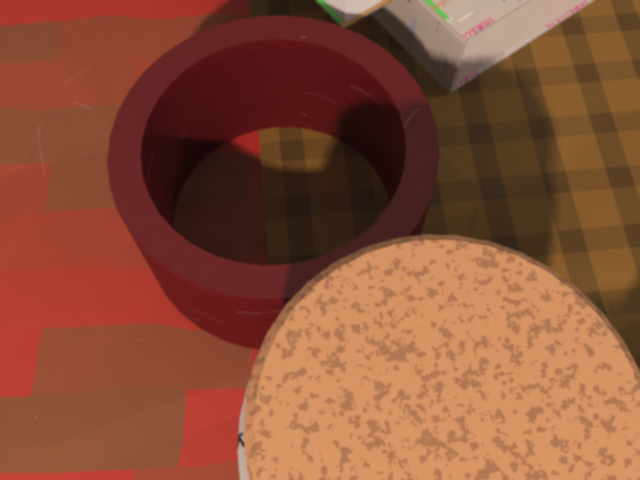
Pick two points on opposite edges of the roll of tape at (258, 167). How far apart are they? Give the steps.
Real size ≈ 9.5 cm
Edges: (141, 252), (402, 65)
Size in pixels = √((402 - 141)² + (252 - 65)²) = 321 px
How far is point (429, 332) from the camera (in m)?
0.122
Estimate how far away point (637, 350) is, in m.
0.228
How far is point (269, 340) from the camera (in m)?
0.123
